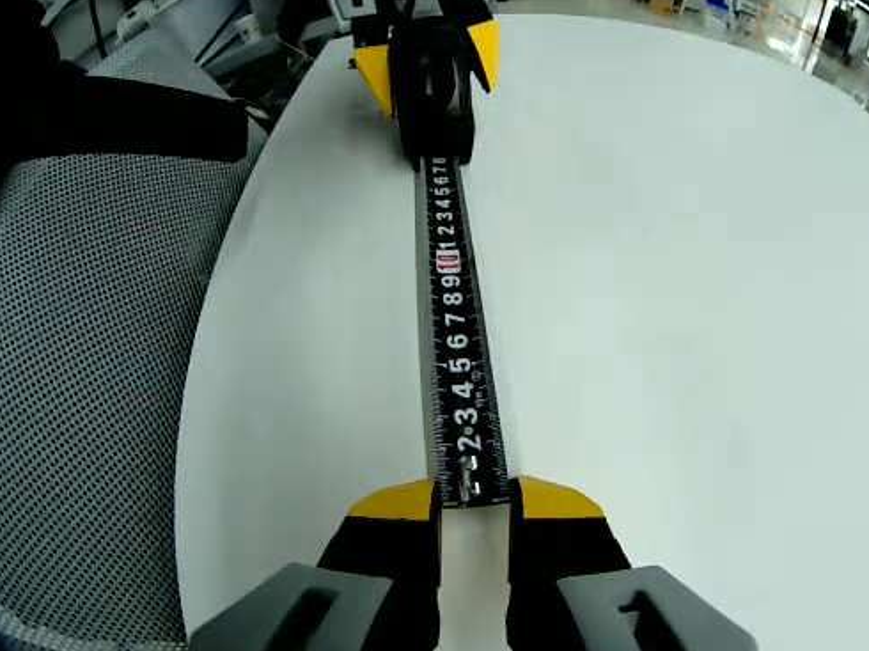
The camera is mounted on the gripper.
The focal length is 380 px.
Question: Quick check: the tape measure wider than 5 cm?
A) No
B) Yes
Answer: A

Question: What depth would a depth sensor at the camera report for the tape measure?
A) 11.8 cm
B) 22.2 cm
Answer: A

